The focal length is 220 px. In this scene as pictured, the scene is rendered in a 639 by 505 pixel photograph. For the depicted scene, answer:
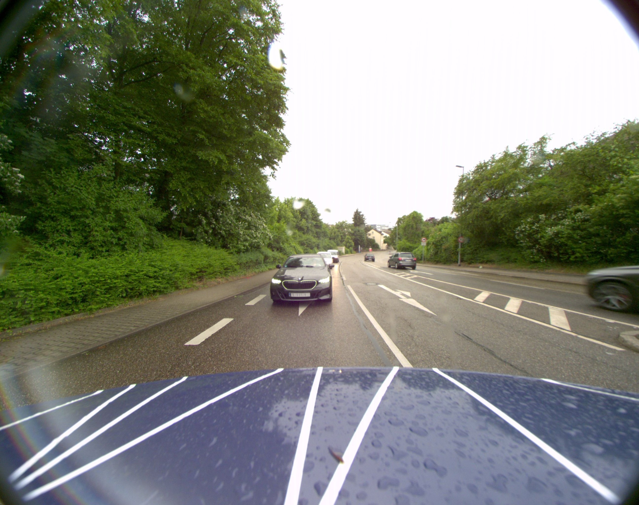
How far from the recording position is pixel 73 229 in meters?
5.78

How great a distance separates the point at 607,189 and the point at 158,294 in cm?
2056

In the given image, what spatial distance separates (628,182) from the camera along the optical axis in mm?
9457

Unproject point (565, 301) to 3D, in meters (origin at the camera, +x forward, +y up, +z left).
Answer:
(7.35, -1.54, -8.03)

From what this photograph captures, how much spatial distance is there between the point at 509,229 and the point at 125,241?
26375 mm

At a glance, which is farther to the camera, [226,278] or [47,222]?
[226,278]

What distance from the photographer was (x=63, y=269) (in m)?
4.97

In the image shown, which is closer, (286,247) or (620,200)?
(620,200)

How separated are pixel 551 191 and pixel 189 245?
20986 mm

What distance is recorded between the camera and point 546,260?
15391 mm

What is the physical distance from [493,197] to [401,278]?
1407 centimetres

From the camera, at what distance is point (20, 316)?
165 inches

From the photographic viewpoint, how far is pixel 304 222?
46.6 m

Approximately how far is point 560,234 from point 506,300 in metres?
9.78

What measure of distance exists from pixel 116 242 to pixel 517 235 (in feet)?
72.9

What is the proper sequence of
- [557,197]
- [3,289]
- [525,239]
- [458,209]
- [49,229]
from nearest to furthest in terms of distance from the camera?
1. [3,289]
2. [49,229]
3. [557,197]
4. [525,239]
5. [458,209]

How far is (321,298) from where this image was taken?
20.7 feet

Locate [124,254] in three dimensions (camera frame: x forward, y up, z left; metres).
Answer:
(6.67, 0.01, 5.85)

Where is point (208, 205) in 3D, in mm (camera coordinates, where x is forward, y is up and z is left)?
(10763, 2391, 5372)

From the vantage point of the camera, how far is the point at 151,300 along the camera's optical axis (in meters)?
6.88

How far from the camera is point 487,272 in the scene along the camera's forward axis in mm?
17137

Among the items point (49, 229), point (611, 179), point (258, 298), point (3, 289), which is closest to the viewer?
point (3, 289)

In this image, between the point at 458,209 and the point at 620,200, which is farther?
the point at 458,209
